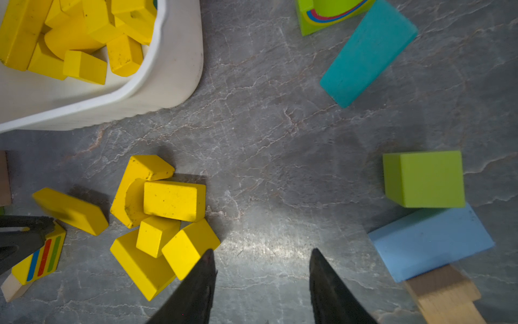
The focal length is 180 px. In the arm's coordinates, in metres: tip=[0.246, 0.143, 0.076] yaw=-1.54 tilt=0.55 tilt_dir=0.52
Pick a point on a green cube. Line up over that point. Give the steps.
Green cube: at (423, 176)
Going straight down, the gripper lands at: (281, 222)
Offset right in the image ≈ 0.088 m
Offset up in the image ≈ 0.042 m
Image right, in the arm's axes = (cos(yaw), sin(yaw)) = (cos(-1.54), sin(-1.54)) = (0.031, -1.000)
Image up, in the arm's axes = (-sin(yaw), cos(yaw)) = (1.000, 0.031)
Move = offset right × image right + offset up × image up = 0.088 × (0.031, -1.000) + 0.042 × (1.000, 0.031) = (0.045, -0.087) m
Goal = tip + move = (0.246, 0.143) + (0.045, -0.087) = (0.291, 0.056) m
Distance to move = √(0.045² + (-0.087)²) = 0.098 m
Already lined up (within 0.02 m)? 0.098 ≥ 0.02, so no
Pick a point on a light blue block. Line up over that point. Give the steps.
Light blue block: at (436, 236)
Going straight down, the gripper lands at: (281, 222)
Offset right in the image ≈ 0.102 m
Offset up in the image ≈ 0.005 m (measured parallel to the ground, though from here the point appears below the landing spot)
Image right, in the arm's axes = (cos(yaw), sin(yaw)) = (cos(-1.54), sin(-1.54)) = (0.031, -1.000)
Image up, in the arm's axes = (-sin(yaw), cos(yaw)) = (1.000, 0.031)
Move = offset right × image right + offset up × image up = 0.102 × (0.031, -1.000) + 0.005 × (1.000, 0.031) = (0.008, -0.102) m
Goal = tip + move = (0.246, 0.143) + (0.008, -0.102) = (0.254, 0.041) m
Distance to move = √(0.008² + (-0.102)²) = 0.102 m
Already lined up (within 0.02 m)? 0.102 ≥ 0.02, so no
